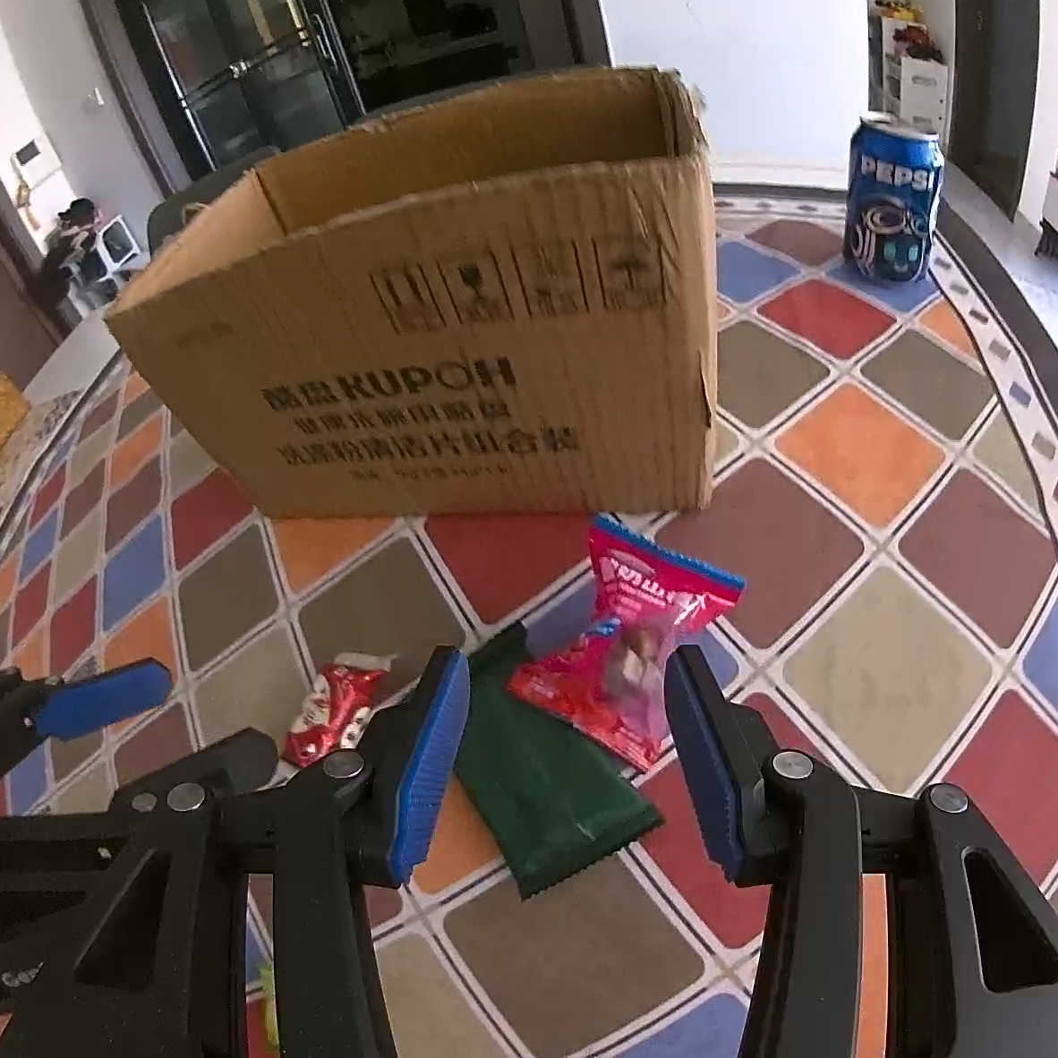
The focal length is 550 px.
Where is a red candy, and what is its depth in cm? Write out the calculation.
Location: (660, 595)
Opposite edges: (578, 729), (668, 551)
Size in the image = sqrt((668 - 578)^2 + (729 - 551)^2) = 199 px
Real size ≈ 6.7 cm
Distance = focal length * real size / size in the image = 550 * 6.7 / 199 = 18.5 cm
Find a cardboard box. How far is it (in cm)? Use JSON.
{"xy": [461, 304], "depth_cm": 14.8}
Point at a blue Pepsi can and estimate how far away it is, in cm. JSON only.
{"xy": [894, 187], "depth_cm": 24.4}
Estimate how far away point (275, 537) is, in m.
0.269
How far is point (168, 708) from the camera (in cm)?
21.6
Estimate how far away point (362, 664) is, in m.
0.207
